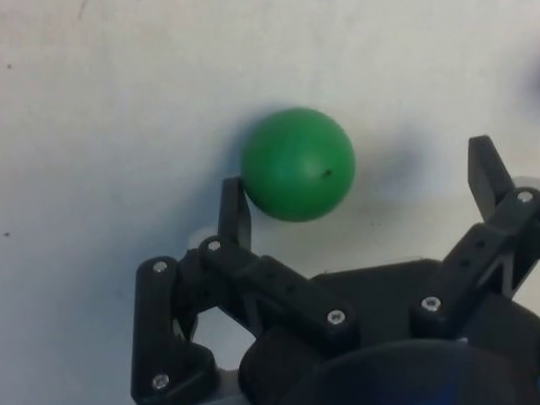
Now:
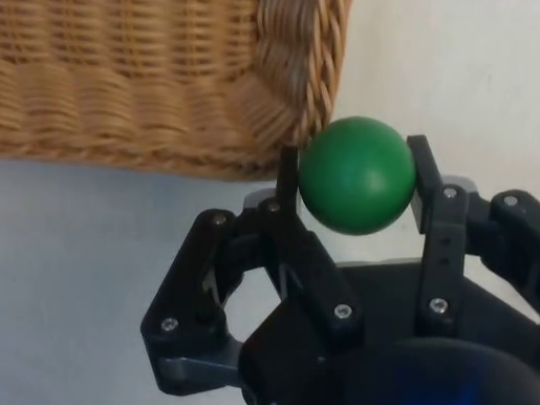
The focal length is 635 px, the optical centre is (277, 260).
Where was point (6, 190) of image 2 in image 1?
out of view
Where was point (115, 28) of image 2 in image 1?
out of view
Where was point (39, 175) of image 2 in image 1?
out of view
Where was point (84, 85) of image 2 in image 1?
out of view
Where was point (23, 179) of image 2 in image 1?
out of view
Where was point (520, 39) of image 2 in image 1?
out of view
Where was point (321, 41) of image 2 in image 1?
out of view
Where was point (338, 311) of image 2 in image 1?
moved
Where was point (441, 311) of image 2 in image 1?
moved
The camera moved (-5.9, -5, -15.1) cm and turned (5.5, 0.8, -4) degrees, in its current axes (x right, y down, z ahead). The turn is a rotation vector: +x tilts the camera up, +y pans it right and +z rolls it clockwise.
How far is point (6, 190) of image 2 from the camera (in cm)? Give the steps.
In image 1: out of view, so can't triangulate
Estimated depth ≈ 34.6 cm
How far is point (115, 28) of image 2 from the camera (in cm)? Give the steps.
In image 1: out of view, so can't triangulate
Estimated depth ≈ 29.8 cm
